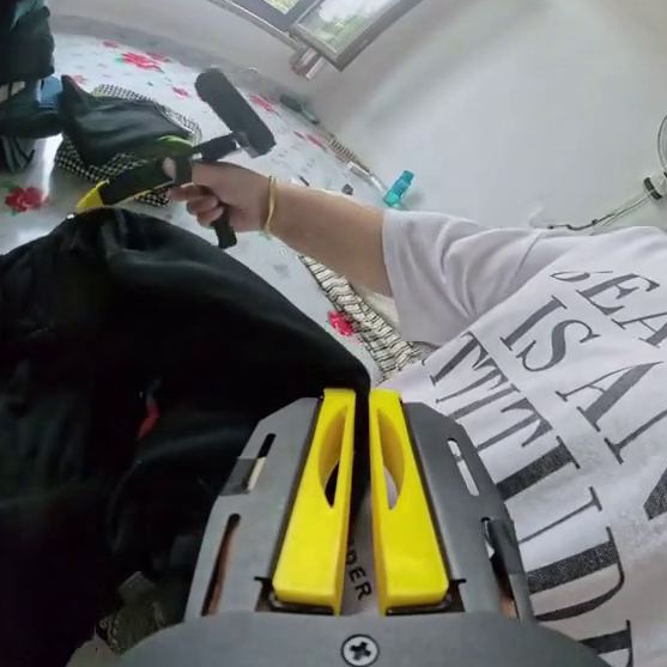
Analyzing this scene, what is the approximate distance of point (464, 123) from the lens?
6.363 feet

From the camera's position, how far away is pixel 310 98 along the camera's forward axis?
2485 mm

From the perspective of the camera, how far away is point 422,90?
79.85 inches

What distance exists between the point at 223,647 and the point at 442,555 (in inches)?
1.91

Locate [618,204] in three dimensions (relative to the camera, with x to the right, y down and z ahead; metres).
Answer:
(1.651, -0.858, 1.497)

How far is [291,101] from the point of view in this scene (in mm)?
2428

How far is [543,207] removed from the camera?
1.785 m

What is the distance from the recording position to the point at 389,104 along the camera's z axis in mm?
2185

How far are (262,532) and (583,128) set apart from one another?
2.475 meters

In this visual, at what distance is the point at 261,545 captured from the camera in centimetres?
6.2

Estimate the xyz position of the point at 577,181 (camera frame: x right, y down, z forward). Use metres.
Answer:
(1.432, -0.992, 1.618)

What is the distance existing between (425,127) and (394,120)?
0.248m

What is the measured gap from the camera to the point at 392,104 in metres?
2.176

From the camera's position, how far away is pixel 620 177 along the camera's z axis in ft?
4.750

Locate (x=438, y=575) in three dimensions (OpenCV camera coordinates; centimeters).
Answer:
(2.1, 4.9, 5.5)
